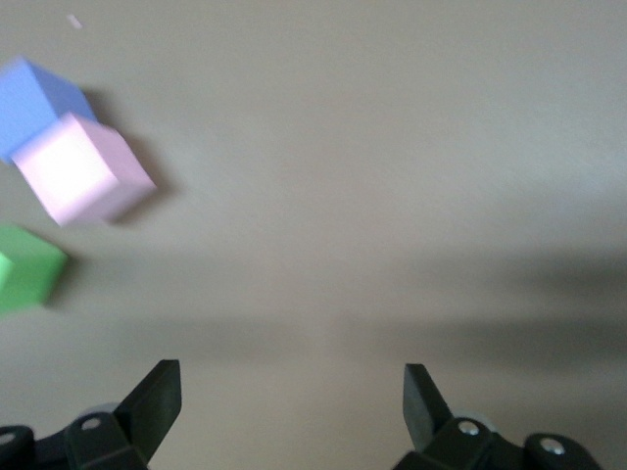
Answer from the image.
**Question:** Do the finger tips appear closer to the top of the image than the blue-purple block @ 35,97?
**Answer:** no

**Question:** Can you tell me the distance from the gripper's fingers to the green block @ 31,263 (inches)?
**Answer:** 11.9 in

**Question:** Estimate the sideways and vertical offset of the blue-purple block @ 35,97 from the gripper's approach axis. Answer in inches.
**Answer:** 8.2 in left and 6.3 in up

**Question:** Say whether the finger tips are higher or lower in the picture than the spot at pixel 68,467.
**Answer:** higher

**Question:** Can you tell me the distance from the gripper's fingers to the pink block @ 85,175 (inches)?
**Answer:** 9.5 in

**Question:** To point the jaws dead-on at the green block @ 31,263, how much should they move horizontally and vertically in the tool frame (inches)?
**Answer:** 9.6 in left and 1.0 in up

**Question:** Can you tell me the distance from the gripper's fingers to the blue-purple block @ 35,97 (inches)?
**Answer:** 11.8 in

